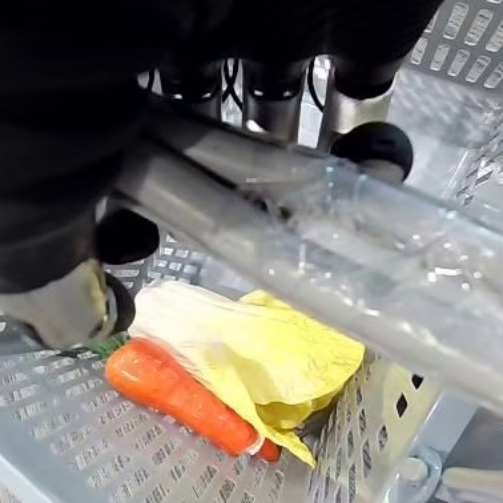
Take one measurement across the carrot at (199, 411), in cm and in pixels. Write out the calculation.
True size ≈ 13.2 cm
Edges: (115, 351), (250, 448)
Size in pixels = √((250 - 115)² + (448 - 351)²) = 166 px
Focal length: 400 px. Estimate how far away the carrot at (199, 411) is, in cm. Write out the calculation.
Depth = focal length · true size / size in pixels = 400 · 13.2 / 166 = 31.8 cm
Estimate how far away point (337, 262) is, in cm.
6.8
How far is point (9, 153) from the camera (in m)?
0.053
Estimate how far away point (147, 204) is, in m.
0.079
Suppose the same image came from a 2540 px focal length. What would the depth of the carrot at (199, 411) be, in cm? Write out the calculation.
Depth = focal length · true size / size in pixels = 2540 · 13.2 / 166 = 202.0 cm
